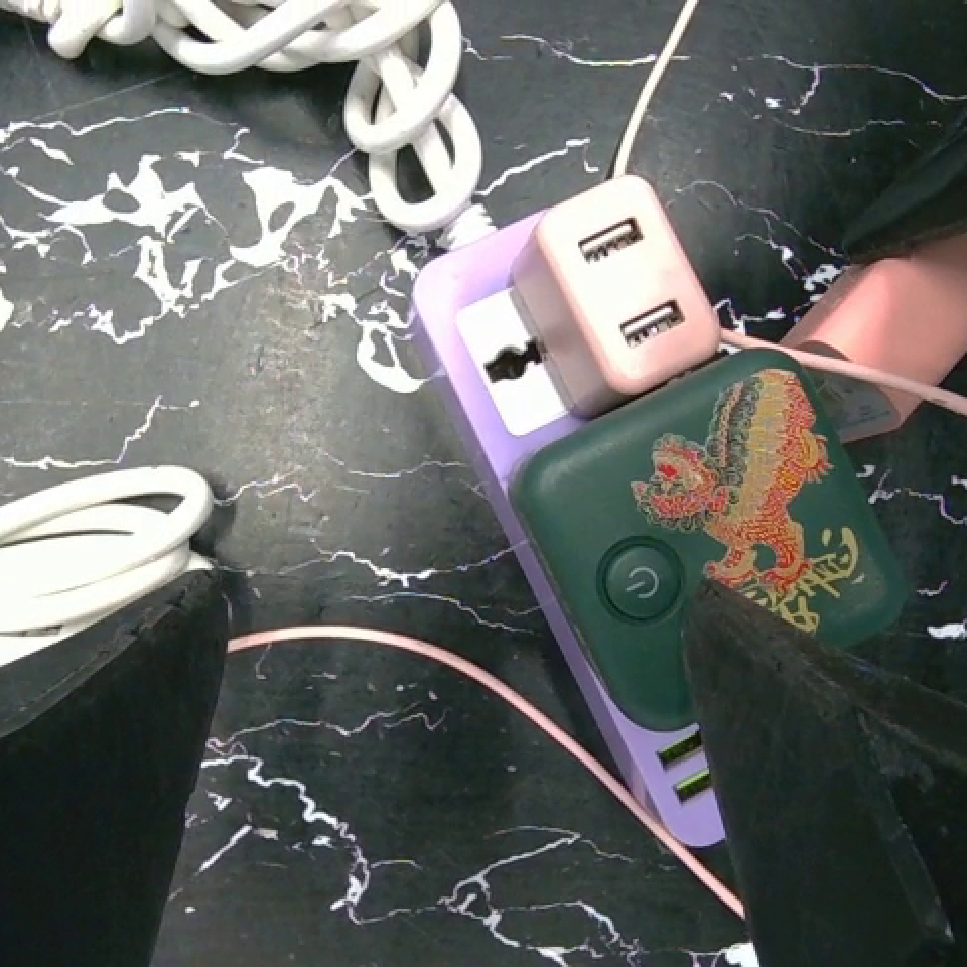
Q1. Which sits closer to the frame's left border: the plug at (x=621, y=317) or the purple power strip at (x=466, y=323)?
A1. The purple power strip

Q2. If the image were rotated 90 degrees clockwise, would the plug at (x=621, y=317) be below or above the purple power strip at (x=466, y=323)?
A2. Below

